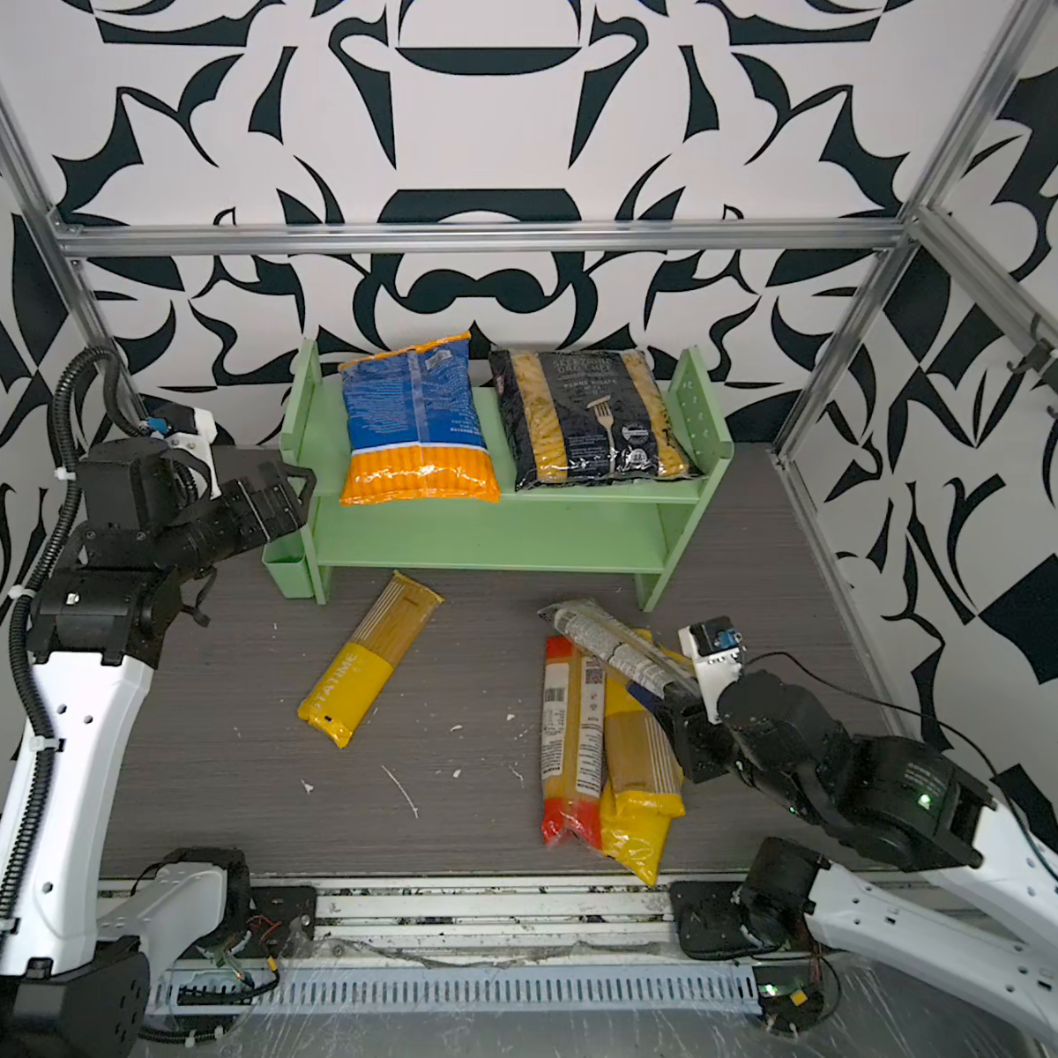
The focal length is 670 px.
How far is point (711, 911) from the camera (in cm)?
75.0
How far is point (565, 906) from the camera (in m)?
0.76
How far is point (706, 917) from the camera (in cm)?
74.6
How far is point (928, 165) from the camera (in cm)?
88.4
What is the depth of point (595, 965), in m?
0.73
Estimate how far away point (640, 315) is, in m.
1.08
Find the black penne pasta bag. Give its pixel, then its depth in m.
(592, 416), 0.801 m
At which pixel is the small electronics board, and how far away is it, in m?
(790, 998), 0.710 m
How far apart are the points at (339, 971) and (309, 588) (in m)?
0.47
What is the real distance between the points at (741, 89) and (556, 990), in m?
1.06
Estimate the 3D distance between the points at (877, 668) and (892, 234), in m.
0.63
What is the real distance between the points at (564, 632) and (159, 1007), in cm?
60.3
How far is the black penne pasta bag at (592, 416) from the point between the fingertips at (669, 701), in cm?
33.6
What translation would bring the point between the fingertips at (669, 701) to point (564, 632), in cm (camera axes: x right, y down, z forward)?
-8.9, -5.2, 12.9
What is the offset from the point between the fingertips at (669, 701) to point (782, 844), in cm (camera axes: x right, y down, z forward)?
10.4, 13.7, -3.5
